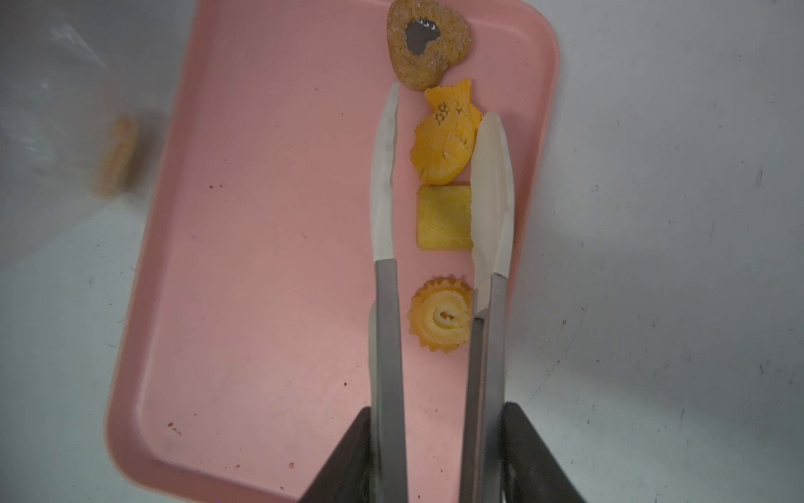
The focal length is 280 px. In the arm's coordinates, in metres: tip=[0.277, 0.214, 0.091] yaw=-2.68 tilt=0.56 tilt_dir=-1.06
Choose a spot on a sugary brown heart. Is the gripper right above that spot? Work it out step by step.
Sugary brown heart: at (439, 60)
Going straight down, the gripper lands at: (430, 367)
Offset right in the image: about 0.005 m
Offset up in the image: about 0.170 m
Image right, in the arm's axes = (cos(yaw), sin(yaw)) = (cos(-2.68), sin(-2.68)) = (-0.895, -0.445)
Image up, in the arm's axes = (-sin(yaw), cos(yaw)) = (0.445, -0.895)
Move = offset right * image right + offset up * image up = 0.005 * (-0.895, -0.445) + 0.170 * (0.445, -0.895) = (0.071, -0.154) m
Goal = tip + move = (0.277, 0.214) + (0.071, -0.154) = (0.348, 0.060) m
Length of the move = sqrt(0.071^2 + (-0.154)^2) = 0.170 m
Lined up (within 0.02 m)? 0.170 >= 0.02, so no
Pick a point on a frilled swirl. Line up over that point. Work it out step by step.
Frilled swirl: at (439, 318)
Going straight down, the gripper lands at: (430, 367)
Offset right in the image: about 0.005 m
Offset up in the image: about 0.026 m
Image right, in the arm's axes = (cos(yaw), sin(yaw)) = (cos(-2.68), sin(-2.68)) = (-0.895, -0.445)
Image up, in the arm's axes = (-sin(yaw), cos(yaw)) = (0.445, -0.895)
Move = offset right * image right + offset up * image up = 0.005 * (-0.895, -0.445) + 0.026 * (0.445, -0.895) = (0.007, -0.025) m
Goal = tip + move = (0.277, 0.214) + (0.007, -0.025) = (0.284, 0.189) m
Length of the move = sqrt(0.007^2 + (-0.025)^2) = 0.026 m
Lined up before the move (within 0.02 m)? 0.026 >= 0.02, so no
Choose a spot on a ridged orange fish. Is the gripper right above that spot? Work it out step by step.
Ridged orange fish: at (444, 140)
Going straight down, the gripper lands at: (430, 367)
Offset right in the image: about 0.008 m
Offset up in the image: about 0.121 m
Image right, in the arm's axes = (cos(yaw), sin(yaw)) = (cos(-2.68), sin(-2.68)) = (-0.895, -0.445)
Image up, in the arm's axes = (-sin(yaw), cos(yaw)) = (0.445, -0.895)
Move = offset right * image right + offset up * image up = 0.008 * (-0.895, -0.445) + 0.121 * (0.445, -0.895) = (0.047, -0.112) m
Goal = tip + move = (0.277, 0.214) + (0.047, -0.112) = (0.324, 0.102) m
Length of the move = sqrt(0.047^2 + (-0.112)^2) = 0.121 m
Lined up (within 0.02 m)? 0.121 >= 0.02, so no
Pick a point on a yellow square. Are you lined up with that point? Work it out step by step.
Yellow square: at (444, 218)
Going straight down, the gripper lands at: (430, 367)
Offset right in the image: about 0.008 m
Offset up in the image: about 0.080 m
Image right, in the arm's axes = (cos(yaw), sin(yaw)) = (cos(-2.68), sin(-2.68)) = (-0.895, -0.445)
Image up, in the arm's axes = (-sin(yaw), cos(yaw)) = (0.445, -0.895)
Move = offset right * image right + offset up * image up = 0.008 * (-0.895, -0.445) + 0.080 * (0.445, -0.895) = (0.028, -0.075) m
Goal = tip + move = (0.277, 0.214) + (0.028, -0.075) = (0.305, 0.139) m
Length of the move = sqrt(0.028^2 + (-0.075)^2) = 0.080 m
Lined up (within 0.02 m)? 0.080 >= 0.02, so no
